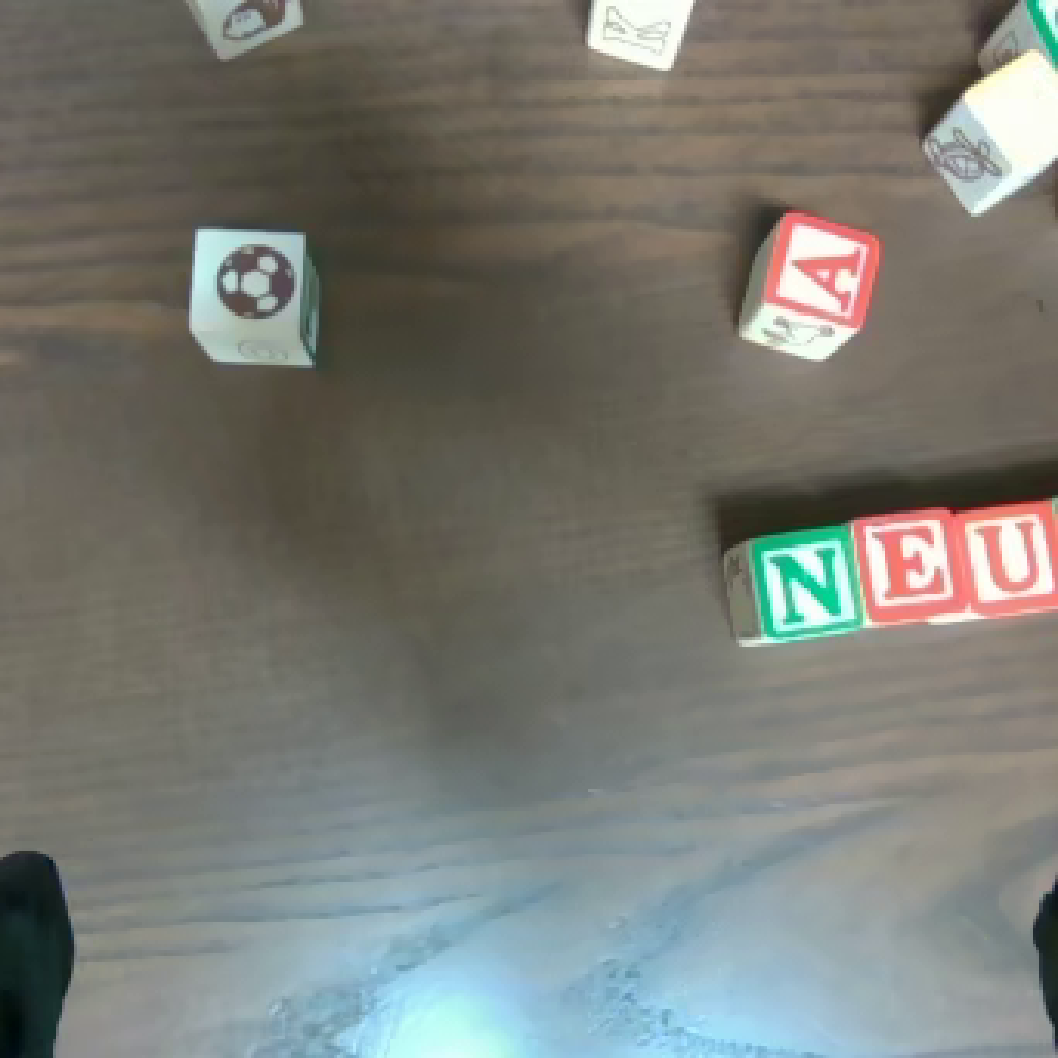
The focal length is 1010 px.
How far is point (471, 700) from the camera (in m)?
0.295
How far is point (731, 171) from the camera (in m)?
0.321
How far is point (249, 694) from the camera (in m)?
0.291
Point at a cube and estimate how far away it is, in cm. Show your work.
Position in the image: (1016, 122)
Endpoints: (972, 90), (1038, 175)
Apparent size = √((1038 − 972)² + (175 − 90)²) = 108 px
Real size ≈ 3.2 cm
Distance = focal length × real size / apparent size = 1010 × 3.2 / 108 = 29.9 cm
